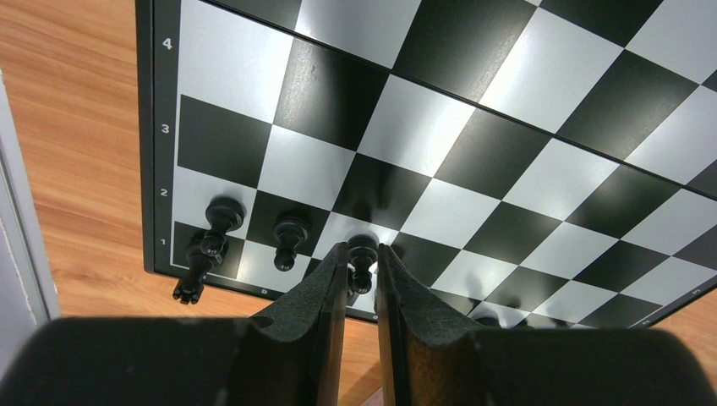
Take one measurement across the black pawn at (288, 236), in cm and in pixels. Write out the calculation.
Real span ≈ 2.1 cm
Opposite edges: (274, 264), (298, 218)
Apparent span = sqrt((298 - 274)^2 + (264 - 218)^2) = 52 px
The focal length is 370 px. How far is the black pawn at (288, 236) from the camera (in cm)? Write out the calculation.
Depth = focal length * real span / apparent span = 370 * 2.1 / 52 = 14.9 cm
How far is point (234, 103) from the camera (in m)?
0.124
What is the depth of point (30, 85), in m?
0.138
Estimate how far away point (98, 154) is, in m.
0.158
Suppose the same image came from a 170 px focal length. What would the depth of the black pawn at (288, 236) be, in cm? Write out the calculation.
Depth = focal length * real span / apparent span = 170 * 2.1 / 52 = 6.9 cm
